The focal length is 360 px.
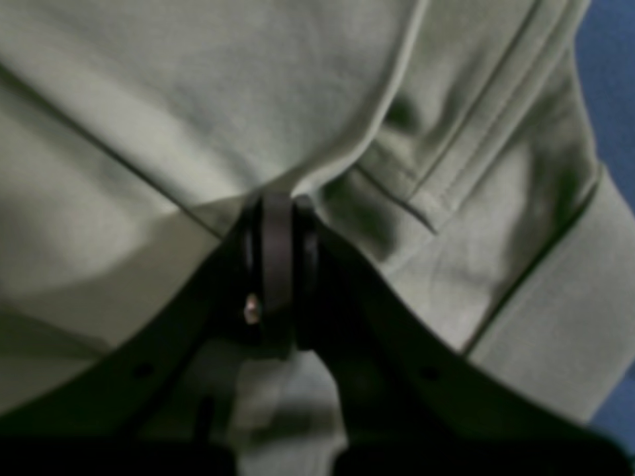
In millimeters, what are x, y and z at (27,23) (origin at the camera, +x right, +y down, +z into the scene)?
(-89, -66, 103)

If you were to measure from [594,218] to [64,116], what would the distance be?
0.507ft

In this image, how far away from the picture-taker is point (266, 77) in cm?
10.5

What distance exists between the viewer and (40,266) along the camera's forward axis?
0.361 feet

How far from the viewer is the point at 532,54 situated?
100mm

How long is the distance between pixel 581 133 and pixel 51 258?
157mm

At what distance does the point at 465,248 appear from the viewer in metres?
0.105

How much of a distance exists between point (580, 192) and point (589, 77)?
0.114ft

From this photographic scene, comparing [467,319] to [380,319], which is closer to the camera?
[380,319]

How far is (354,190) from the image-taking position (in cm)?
10.8

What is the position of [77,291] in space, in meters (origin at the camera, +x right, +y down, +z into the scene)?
(-0.079, 0.018, 0.113)

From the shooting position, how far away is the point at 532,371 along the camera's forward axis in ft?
0.352

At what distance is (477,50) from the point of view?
101 millimetres

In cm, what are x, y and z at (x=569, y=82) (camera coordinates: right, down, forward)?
(6.5, -4.1, 10.0)

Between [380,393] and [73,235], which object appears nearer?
[380,393]

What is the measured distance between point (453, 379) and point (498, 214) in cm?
6.0

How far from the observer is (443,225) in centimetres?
10.4

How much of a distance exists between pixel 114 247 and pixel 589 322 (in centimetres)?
14.1

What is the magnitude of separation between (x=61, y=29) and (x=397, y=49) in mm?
101

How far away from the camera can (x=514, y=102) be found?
0.101 metres

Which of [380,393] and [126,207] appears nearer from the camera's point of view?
[380,393]
